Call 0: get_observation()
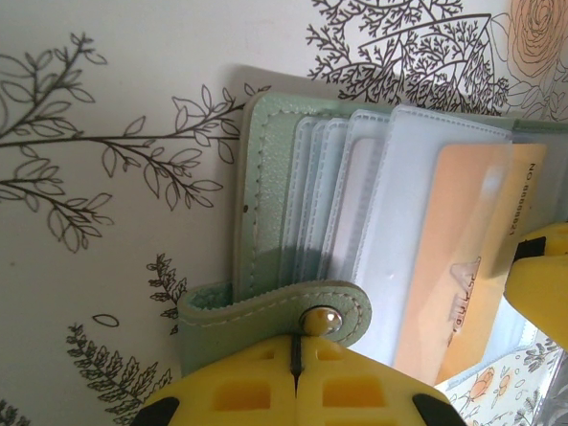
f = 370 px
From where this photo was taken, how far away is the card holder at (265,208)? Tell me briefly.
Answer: About 8.0 centimeters.
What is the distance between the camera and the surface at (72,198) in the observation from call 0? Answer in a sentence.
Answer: The depth is 6.4 centimeters.
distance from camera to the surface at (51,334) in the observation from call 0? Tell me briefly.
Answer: Somewhere near 6.8 centimeters.
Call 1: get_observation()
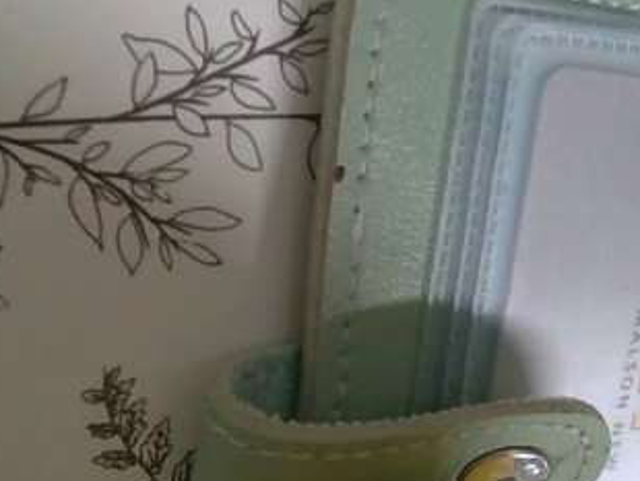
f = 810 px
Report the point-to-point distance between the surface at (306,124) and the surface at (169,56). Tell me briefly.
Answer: Close to 1.5 centimeters.
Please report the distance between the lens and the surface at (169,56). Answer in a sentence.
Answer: The depth is 7.3 centimeters.
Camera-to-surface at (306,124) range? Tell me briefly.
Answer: Around 8.0 centimeters.
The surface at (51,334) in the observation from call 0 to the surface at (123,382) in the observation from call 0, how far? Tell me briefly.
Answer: Approximately 1.9 centimeters.
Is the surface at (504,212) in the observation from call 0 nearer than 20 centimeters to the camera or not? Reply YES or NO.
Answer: YES.
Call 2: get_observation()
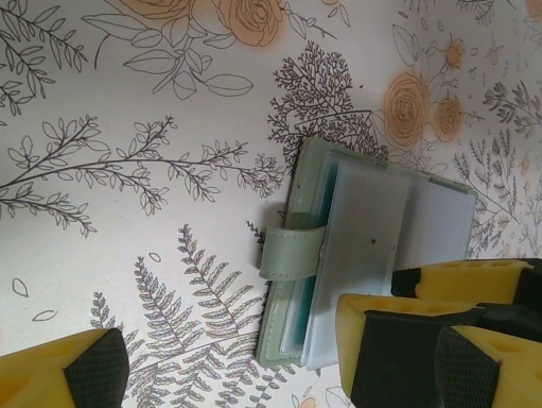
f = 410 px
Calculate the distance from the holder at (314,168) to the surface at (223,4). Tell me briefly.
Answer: Estimated: 7.6 centimeters.
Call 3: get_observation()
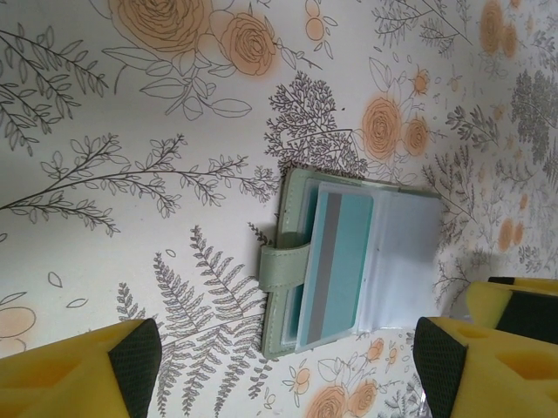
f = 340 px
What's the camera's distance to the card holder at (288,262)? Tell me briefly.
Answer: Looks like 17.1 centimeters.
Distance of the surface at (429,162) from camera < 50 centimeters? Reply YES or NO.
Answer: YES.
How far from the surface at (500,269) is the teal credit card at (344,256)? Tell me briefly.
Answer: Close to 28.7 centimeters.
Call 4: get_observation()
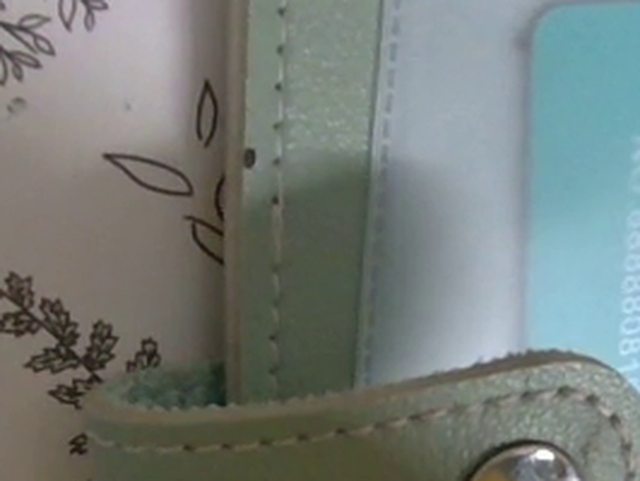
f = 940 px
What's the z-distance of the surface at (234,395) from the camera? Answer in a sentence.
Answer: I'd estimate 8.0 centimeters.
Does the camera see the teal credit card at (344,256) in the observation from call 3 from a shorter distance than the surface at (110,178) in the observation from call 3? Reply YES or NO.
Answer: NO.
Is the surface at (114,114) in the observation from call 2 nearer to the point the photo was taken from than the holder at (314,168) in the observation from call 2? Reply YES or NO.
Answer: YES.
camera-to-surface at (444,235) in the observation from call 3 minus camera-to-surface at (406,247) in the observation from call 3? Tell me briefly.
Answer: 4.1 centimeters farther.
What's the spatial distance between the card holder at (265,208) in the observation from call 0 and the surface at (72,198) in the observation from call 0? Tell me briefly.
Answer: Just about 3.6 centimeters.
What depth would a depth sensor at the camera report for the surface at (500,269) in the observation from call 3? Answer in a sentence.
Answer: It's roughly 38.8 centimeters from the lens.
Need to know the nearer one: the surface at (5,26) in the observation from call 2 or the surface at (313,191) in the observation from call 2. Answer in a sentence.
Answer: The surface at (5,26) in the observation from call 2 sits closer.
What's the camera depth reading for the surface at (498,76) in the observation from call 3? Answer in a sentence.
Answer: The camera is 31.5 centimeters from the surface at (498,76) in the observation from call 3.
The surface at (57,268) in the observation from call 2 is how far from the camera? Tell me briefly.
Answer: Estimated at 13.2 centimeters.
